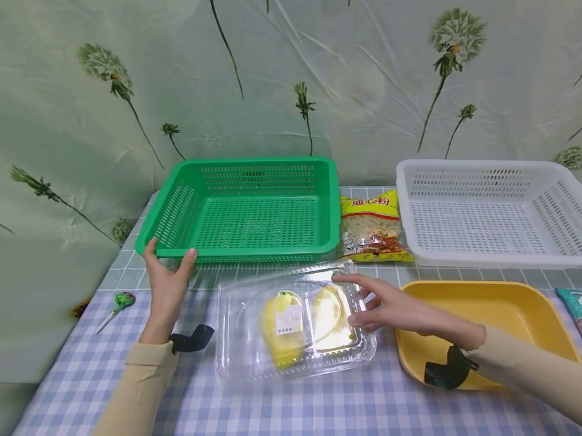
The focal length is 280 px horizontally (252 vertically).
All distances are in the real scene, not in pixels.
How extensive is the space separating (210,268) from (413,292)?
38.6 centimetres

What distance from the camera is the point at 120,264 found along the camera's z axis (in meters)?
0.616

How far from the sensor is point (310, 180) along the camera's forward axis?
29.11 inches

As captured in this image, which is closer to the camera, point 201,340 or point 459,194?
point 201,340

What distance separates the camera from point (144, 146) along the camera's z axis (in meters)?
0.690

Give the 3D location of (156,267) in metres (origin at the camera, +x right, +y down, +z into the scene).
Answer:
(-0.205, 0.084, 0.465)

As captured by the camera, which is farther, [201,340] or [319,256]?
[319,256]

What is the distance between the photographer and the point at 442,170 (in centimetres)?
58.1

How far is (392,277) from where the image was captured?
1.741 feet

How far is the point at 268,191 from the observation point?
30.25 inches

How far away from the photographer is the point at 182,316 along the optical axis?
0.532 meters

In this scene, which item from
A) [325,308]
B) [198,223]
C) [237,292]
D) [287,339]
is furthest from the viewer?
[198,223]

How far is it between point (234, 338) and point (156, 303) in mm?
142

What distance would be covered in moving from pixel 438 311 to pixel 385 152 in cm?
43.4

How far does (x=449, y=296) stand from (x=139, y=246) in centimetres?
52.3

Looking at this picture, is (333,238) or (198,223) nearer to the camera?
(333,238)

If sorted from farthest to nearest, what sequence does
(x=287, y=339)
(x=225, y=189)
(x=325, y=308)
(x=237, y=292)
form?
(x=225, y=189) > (x=237, y=292) > (x=325, y=308) > (x=287, y=339)

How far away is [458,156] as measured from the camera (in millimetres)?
591

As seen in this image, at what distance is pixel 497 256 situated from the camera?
517mm

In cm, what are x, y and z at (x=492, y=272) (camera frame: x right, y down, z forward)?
(38.4, 11.5, 50.1)

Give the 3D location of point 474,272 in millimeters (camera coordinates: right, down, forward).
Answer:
(352, 117, 508)

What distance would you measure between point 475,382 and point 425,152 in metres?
0.485

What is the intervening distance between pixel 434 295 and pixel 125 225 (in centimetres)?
66.9
